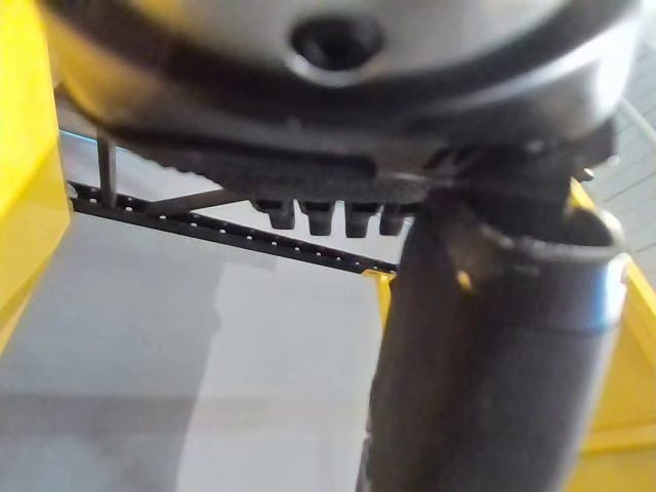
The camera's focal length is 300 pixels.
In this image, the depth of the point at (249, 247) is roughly 26.5 inches.
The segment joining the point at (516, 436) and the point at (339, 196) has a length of 2.4 inches.
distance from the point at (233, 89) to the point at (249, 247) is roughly 25.9 inches
